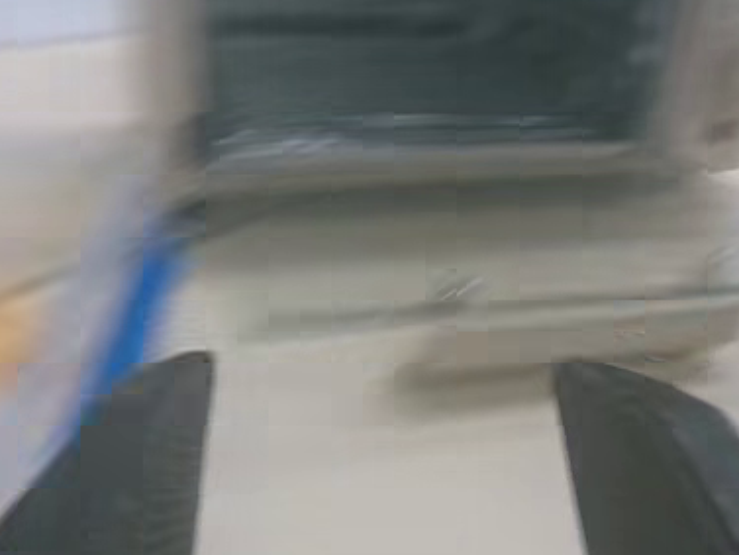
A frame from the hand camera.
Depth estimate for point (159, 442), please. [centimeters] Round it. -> about 7 cm
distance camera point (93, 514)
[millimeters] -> about 63 mm
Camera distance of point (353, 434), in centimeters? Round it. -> about 23 cm
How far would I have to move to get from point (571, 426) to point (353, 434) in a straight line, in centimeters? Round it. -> about 14 cm
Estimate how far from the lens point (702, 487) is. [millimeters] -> about 67 mm
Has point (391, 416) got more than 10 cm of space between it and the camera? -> yes
